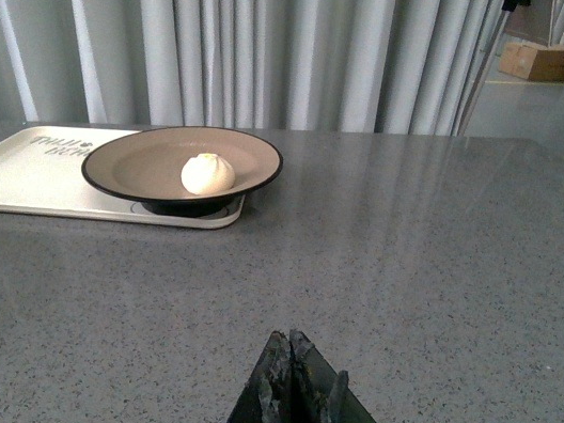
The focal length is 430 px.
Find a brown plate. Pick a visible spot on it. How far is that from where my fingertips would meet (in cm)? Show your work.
Where the fingertips would meet: pixel (276, 342), depth ≈ 10.0 cm
Brown plate: pixel (137, 167), depth ≈ 51.2 cm
Ahead = object depth - fingertip depth = 51.2 - 10.0 = 41.2 cm
Right of the fingertips ≈ -13.5 cm
Down from the fingertips ≈ -11.9 cm
Distance = √(ahead² + right² + down²) = √(41.2² + (-13.5)² + (-11.9)²) = 45.0 cm
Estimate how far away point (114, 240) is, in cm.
42.8
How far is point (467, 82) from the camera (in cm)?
70.2
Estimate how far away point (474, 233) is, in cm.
45.7
